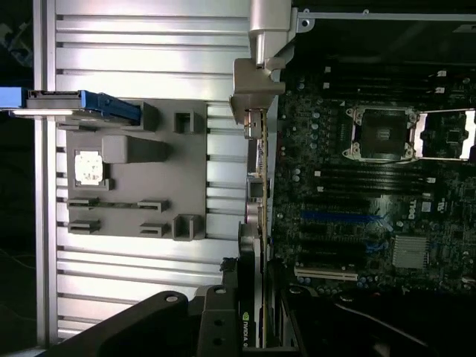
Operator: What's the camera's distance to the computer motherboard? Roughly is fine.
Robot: 397 mm
